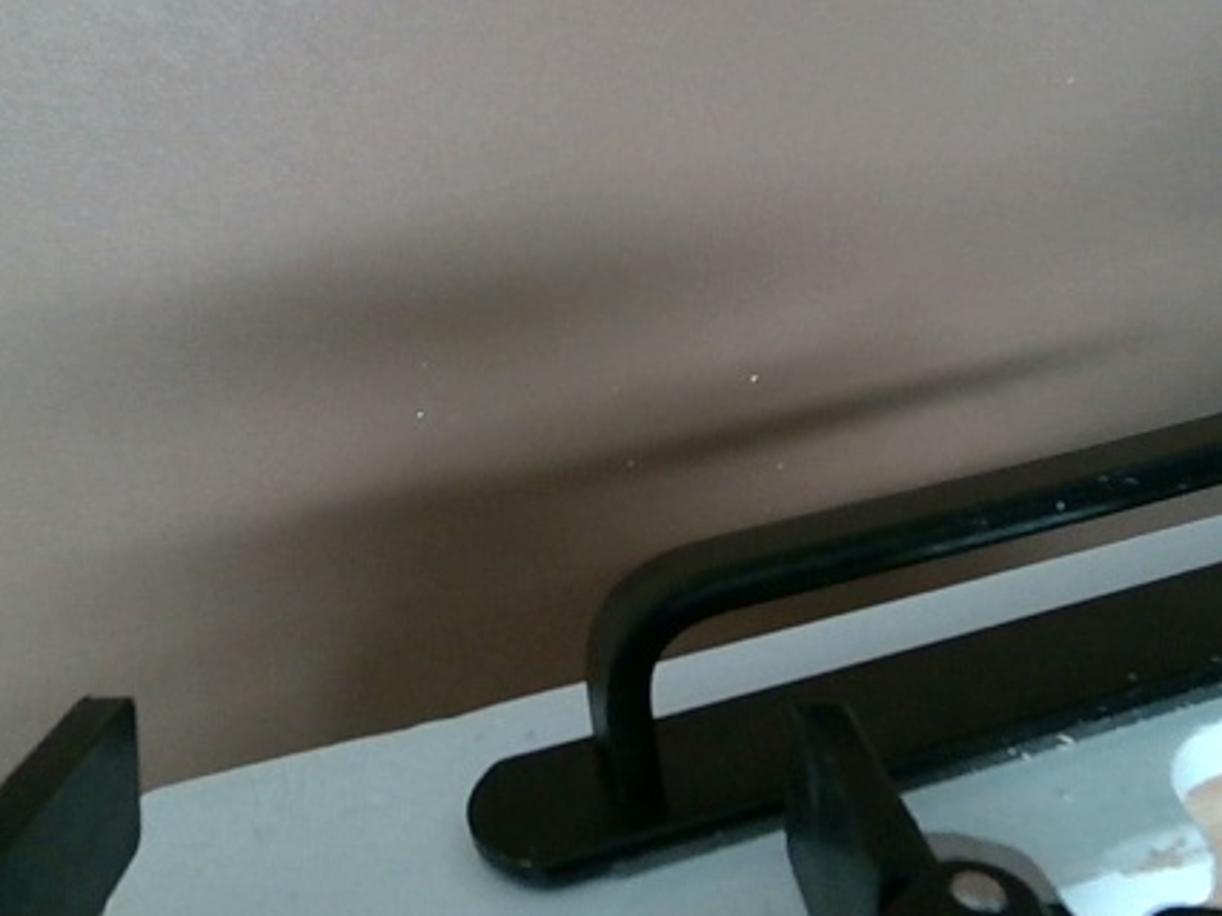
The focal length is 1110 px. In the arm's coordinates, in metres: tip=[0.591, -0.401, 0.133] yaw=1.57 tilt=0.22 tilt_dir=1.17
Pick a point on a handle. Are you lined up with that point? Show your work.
Handle: pixel (988, 525)
Going straight down, the gripper lands at: (395, 454)
Gap right in the picture ≈ 0.087 m
Gap up in the picture ≈ 0.021 m (measured parallel to the ground, though from here the point appears below the landing spot)
Picture right, in the arm's axes = (cos(yaw), sin(yaw)) = (cos(1.57), sin(1.57)) = (0.001, 1.000)
Picture up, in the arm's axes = (-sin(yaw), cos(yaw)) = (-1.000, 0.001)
Move = gap right × picture right + gap up × picture up = 0.087 × (0.001, 1.000) + 0.021 × (-1.000, 0.001) = (-0.021, 0.087) m
Target = tip + move = (0.591, -0.401) + (-0.021, 0.087) = (0.570, -0.314) m
Distance to move = √((-0.021)² + 0.087²) = 0.089 m
Lined up (within 0.02 m)? 0.089 ≥ 0.02, so no
